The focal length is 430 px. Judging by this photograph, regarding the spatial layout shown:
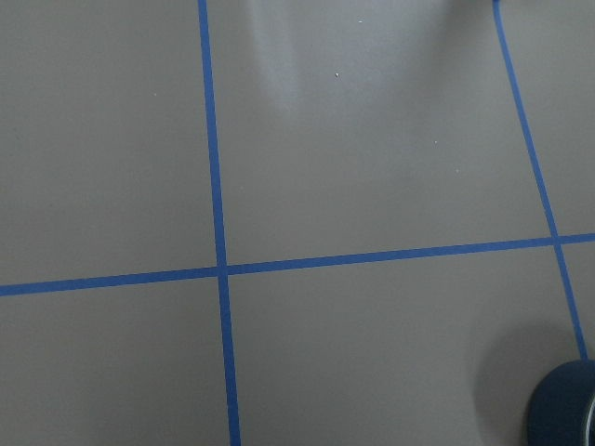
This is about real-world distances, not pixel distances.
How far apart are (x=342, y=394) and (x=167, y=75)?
0.396 m

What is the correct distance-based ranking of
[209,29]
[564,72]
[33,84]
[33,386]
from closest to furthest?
1. [33,386]
2. [33,84]
3. [209,29]
4. [564,72]

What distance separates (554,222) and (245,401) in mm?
421

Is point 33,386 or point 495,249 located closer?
point 33,386

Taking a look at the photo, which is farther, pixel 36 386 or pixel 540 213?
pixel 540 213

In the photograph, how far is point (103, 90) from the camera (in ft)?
1.548

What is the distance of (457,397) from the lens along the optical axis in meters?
0.460

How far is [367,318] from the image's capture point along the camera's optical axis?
1.520 feet

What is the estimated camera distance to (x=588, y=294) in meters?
0.515

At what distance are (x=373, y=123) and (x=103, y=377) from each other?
1.308ft

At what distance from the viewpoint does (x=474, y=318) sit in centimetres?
48.4

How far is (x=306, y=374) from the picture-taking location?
43.9 cm

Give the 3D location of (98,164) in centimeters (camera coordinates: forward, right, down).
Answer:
(45.3, -20.9, -6.3)

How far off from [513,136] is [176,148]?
416 millimetres

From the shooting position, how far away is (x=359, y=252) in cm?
47.9

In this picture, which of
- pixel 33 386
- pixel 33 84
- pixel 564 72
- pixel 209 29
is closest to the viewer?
pixel 33 386

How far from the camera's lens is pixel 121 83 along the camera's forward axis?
18.80 inches

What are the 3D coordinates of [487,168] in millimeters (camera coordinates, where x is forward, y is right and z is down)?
(531, 234, -69)

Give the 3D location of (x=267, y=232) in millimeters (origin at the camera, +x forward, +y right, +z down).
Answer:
(466, -33, 9)

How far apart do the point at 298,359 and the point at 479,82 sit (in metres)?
0.415

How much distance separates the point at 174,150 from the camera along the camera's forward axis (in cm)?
47.0

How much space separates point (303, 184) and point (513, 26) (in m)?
0.382

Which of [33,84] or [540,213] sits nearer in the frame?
[33,84]
